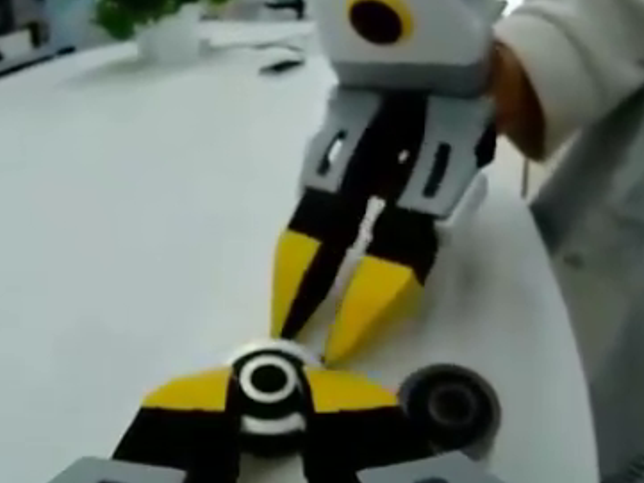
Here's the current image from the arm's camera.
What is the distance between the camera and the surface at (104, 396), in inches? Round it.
5 in.

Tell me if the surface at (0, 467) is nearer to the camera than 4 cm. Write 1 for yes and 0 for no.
0

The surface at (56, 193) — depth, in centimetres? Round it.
24 cm.

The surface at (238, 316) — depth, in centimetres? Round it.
17 cm.

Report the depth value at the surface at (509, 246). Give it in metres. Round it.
0.23 m.

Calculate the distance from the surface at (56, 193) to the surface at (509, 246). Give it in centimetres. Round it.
34 cm.

